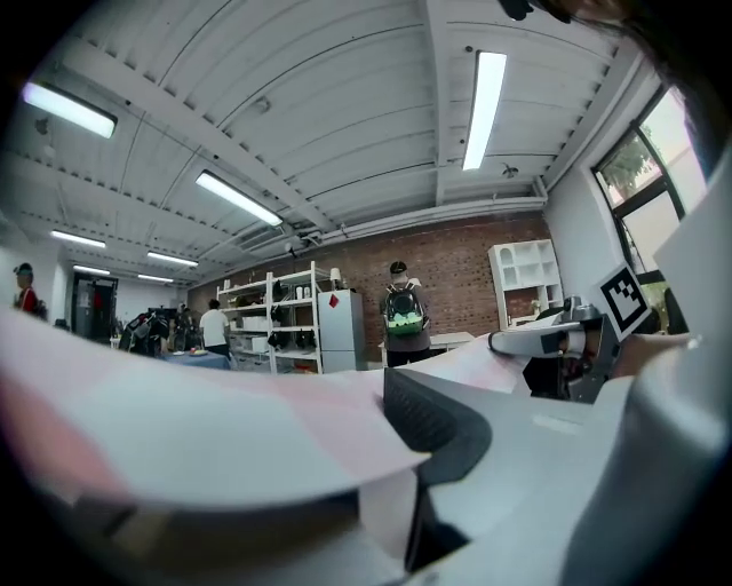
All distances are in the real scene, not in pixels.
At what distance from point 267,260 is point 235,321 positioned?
1.54m

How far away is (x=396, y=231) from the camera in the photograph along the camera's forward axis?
2840 mm

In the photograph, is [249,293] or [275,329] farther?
[249,293]

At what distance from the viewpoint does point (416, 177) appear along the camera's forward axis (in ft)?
6.81

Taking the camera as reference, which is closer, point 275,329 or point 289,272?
point 275,329

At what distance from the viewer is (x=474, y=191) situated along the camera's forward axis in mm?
2273

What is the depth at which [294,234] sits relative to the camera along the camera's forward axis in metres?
2.87

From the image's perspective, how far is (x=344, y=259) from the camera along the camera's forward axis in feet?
10.13

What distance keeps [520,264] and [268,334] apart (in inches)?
158.09

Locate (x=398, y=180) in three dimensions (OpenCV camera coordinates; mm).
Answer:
(436, -1443, 2122)

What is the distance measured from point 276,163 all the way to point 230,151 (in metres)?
0.53

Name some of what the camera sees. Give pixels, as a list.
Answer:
- cloth (228, 424)

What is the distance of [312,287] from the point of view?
96.11 inches

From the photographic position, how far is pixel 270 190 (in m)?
1.75

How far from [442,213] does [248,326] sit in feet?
12.41

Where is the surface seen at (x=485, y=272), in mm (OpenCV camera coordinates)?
(1806, -200, 2324)

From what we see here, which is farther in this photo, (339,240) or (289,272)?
(289,272)

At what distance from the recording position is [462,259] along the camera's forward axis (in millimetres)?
2459
